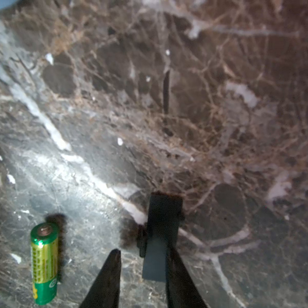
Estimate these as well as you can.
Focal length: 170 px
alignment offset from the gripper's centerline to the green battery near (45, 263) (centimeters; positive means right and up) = -5.5, -0.5
